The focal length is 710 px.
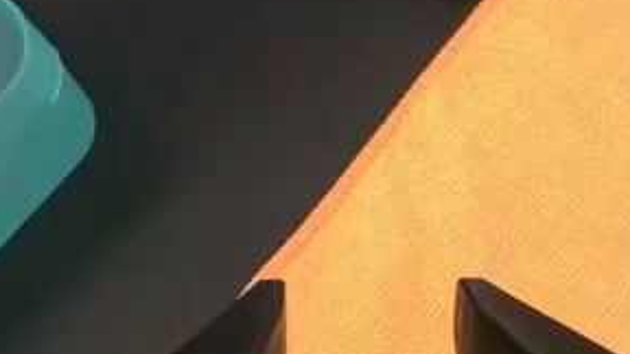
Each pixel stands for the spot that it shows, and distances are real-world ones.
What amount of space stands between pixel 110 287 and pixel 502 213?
0.435ft

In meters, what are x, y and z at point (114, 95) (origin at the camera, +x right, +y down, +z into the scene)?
(-0.073, -0.030, 0.258)

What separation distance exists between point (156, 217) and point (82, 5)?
90mm

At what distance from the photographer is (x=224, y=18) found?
0.260 m

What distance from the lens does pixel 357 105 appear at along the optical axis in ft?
0.803

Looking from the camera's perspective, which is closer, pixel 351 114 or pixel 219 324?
pixel 219 324

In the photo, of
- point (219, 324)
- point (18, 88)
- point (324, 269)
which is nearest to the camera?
point (219, 324)

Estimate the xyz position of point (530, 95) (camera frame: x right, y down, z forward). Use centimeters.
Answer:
(7.2, -2.7, 23.6)

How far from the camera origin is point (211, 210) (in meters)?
0.242

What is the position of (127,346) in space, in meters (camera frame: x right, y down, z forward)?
(-0.062, 0.056, 0.233)

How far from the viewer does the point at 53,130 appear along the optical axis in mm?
221

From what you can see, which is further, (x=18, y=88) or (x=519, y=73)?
(x=519, y=73)

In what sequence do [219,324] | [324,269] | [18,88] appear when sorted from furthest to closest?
[324,269]
[18,88]
[219,324]

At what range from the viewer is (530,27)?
0.795 feet

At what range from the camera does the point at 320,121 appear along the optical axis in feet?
0.803

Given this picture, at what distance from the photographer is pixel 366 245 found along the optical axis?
0.230 metres

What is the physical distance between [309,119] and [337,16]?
1.56 inches

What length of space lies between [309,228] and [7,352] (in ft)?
0.366

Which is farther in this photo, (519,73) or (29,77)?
(519,73)

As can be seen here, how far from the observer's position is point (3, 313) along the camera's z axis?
0.242 m

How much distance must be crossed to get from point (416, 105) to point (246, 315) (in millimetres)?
162

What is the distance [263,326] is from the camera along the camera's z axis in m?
0.086

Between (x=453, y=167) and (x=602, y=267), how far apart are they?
5.6cm
